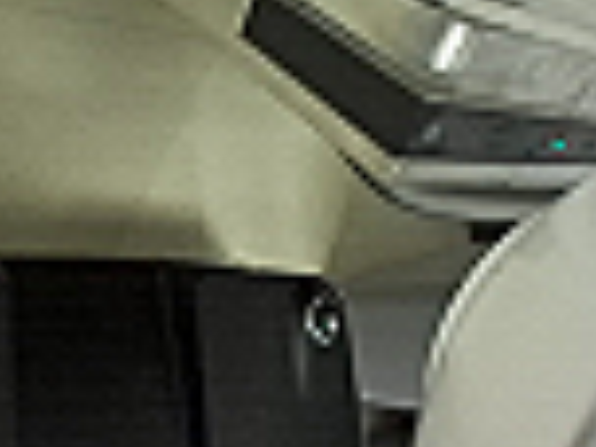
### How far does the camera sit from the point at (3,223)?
It's 87.3 cm away.

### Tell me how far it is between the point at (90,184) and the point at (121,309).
Roughly 29.5 cm in a straight line.

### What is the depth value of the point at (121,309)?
71.4 cm or so.

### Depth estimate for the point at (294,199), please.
The camera is 121.3 cm from the point at (294,199).

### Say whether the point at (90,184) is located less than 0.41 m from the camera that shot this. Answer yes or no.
No.

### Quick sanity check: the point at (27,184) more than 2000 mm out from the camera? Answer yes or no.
No.

